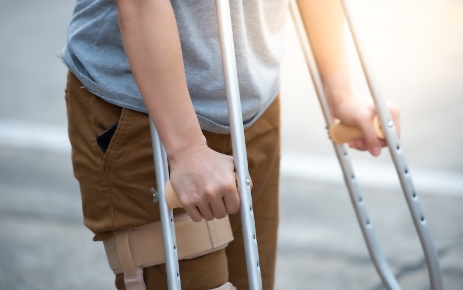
**Depth to the velcro strap at pixel x=154, y=246, please. I need it in feet. Leave out the unit.**
4.5

**What is the distance between the camera and the point at x=224, y=200? I need it in feet. Leave out the unit.**
4.1

**Let me know the depth of the wooden crutch handle at pixel x=174, y=196. I need it in feet. Leave out the unit.**
4.2

